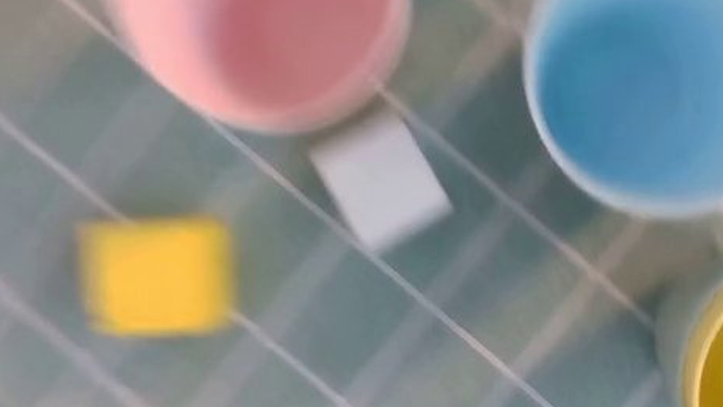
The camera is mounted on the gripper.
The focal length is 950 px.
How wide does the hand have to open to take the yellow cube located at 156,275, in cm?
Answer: It's about 3.7 cm across.
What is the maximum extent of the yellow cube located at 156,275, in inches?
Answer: It measures roughly 2.0 in.
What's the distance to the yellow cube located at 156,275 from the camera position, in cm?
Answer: 31.4 cm, roughly.
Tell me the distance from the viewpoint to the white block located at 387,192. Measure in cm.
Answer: Looks like 31.7 cm.
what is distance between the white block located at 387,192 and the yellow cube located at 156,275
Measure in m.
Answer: approx 0.080 m
